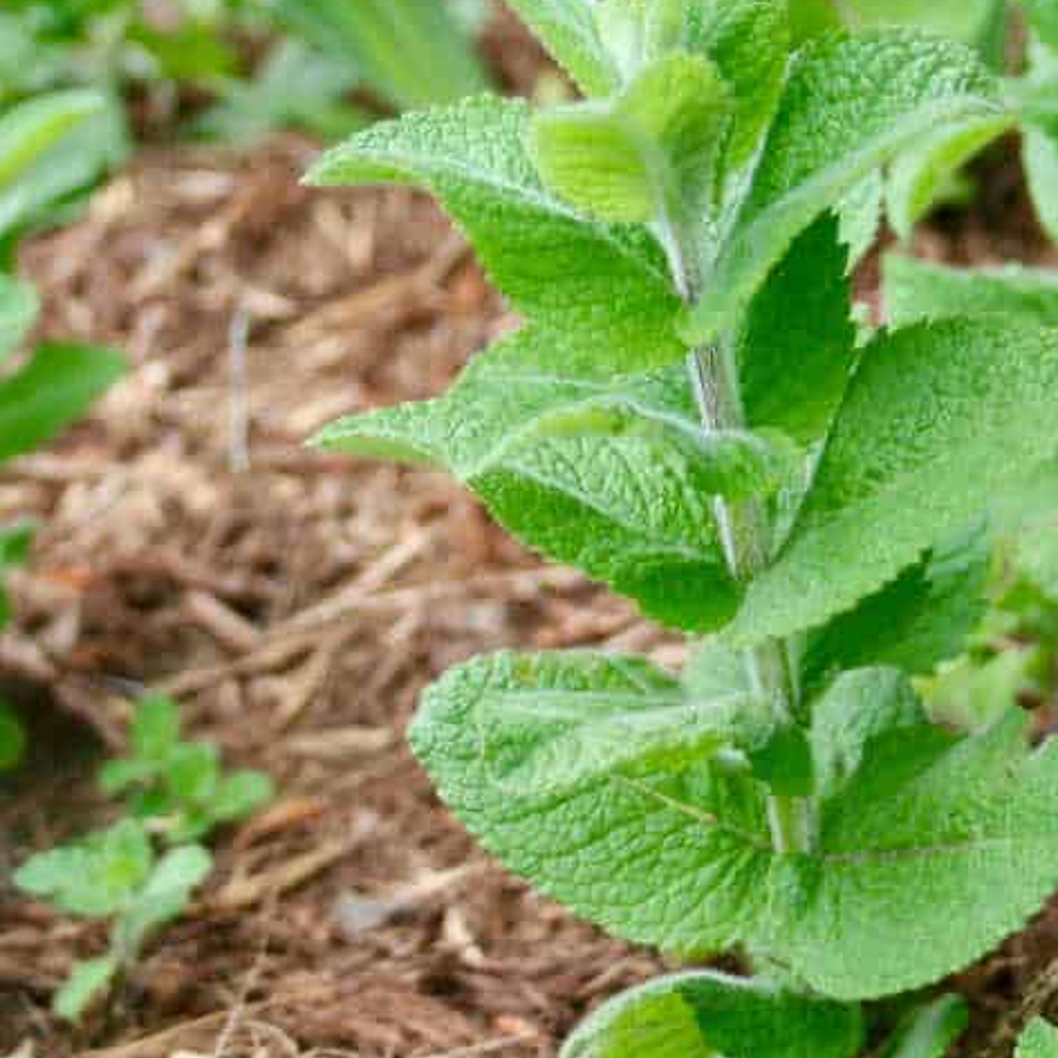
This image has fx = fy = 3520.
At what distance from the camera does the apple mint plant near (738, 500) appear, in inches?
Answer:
About 21.7 inches from the camera.
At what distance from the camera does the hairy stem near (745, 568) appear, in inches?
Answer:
About 22.6 inches from the camera.
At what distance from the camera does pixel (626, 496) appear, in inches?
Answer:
About 22.6 inches from the camera.
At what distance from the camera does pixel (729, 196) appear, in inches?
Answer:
About 22.1 inches from the camera.
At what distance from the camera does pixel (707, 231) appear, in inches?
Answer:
About 22.0 inches from the camera.
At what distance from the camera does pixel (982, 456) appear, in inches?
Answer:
About 21.5 inches from the camera.
